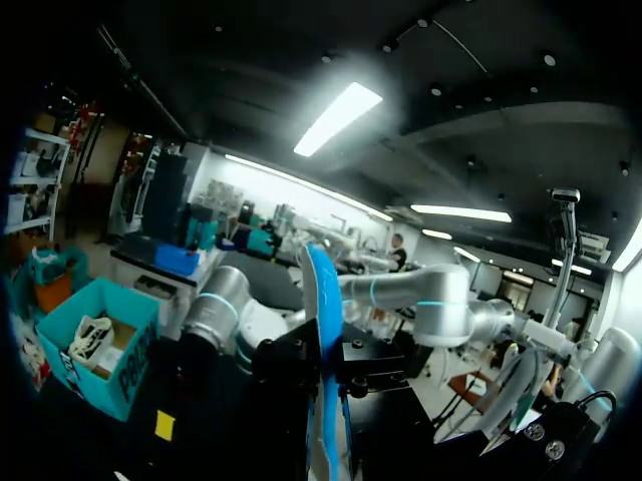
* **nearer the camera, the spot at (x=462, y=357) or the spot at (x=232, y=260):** spot at (x=232, y=260)
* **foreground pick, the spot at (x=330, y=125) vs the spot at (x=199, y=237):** spot at (x=199, y=237)
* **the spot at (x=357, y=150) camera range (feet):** 11
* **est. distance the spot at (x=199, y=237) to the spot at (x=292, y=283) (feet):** 3
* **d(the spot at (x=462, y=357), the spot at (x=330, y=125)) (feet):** 14
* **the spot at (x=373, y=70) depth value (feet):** 6
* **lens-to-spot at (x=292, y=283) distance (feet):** 7
